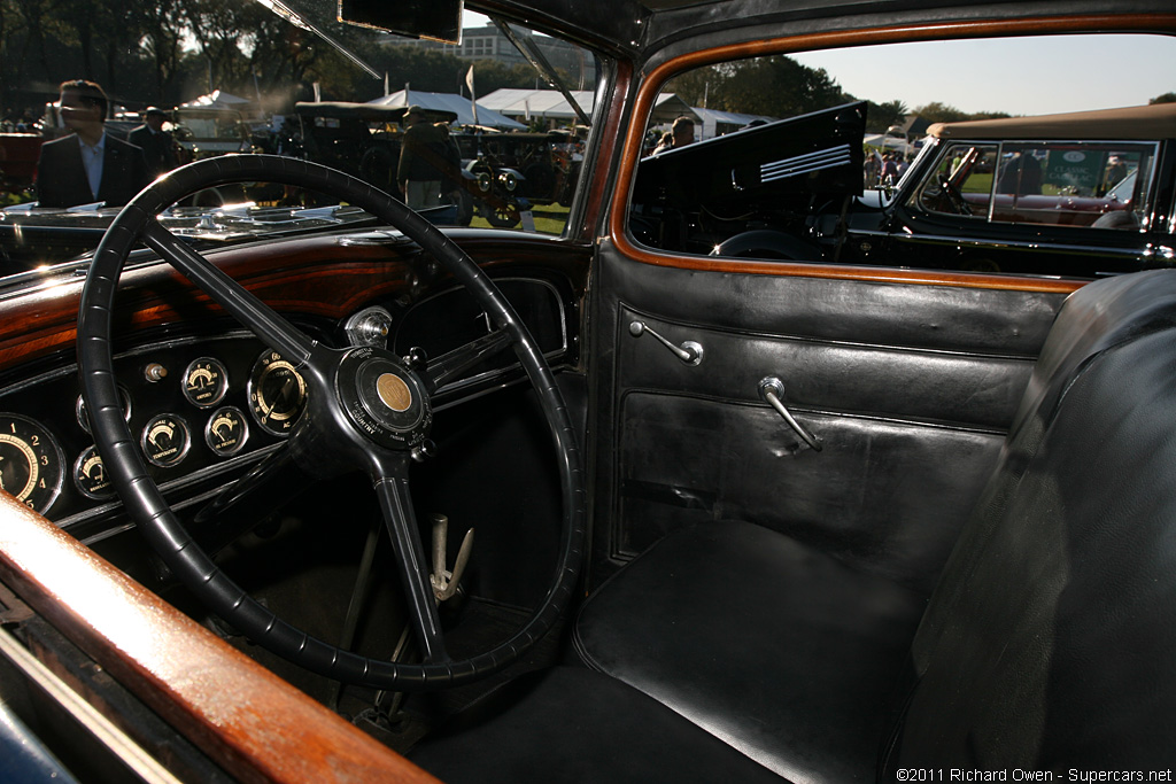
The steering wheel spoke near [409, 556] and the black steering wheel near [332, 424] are 11.4 cm apart.
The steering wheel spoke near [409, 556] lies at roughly 78.9 cm from the camera.
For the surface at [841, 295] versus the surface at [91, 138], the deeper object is the surface at [841, 295].
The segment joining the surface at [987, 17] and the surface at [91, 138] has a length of 80.0 cm.
